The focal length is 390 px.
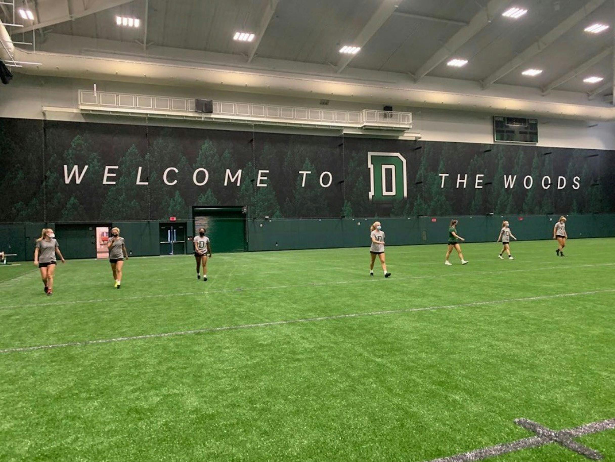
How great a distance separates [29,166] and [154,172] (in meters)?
7.95

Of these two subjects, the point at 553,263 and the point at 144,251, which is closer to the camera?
the point at 553,263

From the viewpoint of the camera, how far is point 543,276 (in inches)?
466

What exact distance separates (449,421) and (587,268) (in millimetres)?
13495

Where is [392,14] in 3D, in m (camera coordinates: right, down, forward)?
(5.98, -15.31, 27.47)

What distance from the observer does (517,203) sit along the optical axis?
39562mm

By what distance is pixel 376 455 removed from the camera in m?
2.70

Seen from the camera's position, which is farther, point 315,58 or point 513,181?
point 513,181

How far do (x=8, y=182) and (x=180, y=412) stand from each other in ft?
98.5

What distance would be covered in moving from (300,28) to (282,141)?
8674mm

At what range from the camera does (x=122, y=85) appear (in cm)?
2830

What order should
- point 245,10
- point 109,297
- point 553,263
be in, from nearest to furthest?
point 109,297
point 553,263
point 245,10

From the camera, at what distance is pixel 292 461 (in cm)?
265

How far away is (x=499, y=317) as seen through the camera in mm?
6758

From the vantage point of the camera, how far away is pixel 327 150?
34.0 metres

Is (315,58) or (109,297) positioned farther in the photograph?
(315,58)

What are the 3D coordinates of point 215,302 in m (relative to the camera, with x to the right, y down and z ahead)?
(-2.12, 1.65, 8.98)

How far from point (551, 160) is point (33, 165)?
46.8m

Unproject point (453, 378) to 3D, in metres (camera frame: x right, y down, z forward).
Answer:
(1.51, 1.53, 4.02)

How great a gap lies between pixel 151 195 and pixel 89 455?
94.5ft

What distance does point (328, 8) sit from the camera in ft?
87.1

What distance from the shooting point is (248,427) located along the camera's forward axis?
3.13 metres

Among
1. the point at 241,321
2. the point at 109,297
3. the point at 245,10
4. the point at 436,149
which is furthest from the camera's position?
the point at 436,149
